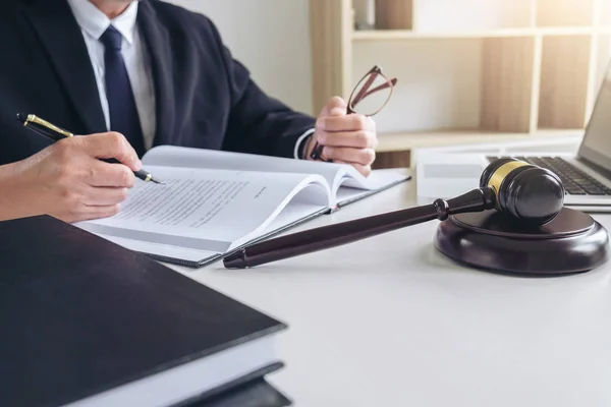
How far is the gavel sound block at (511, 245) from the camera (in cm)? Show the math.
Opposite edges: (434, 246), (608, 239)
Physical span ~ 16.3 cm
Apparent span = sqrt((608 - 434)**2 + (246 - 239)**2) = 174 px
Focal length ~ 640 px
Distance from the camera = focal length * physical span / apparent span = 640 * 16.3 / 174 = 60.0 cm
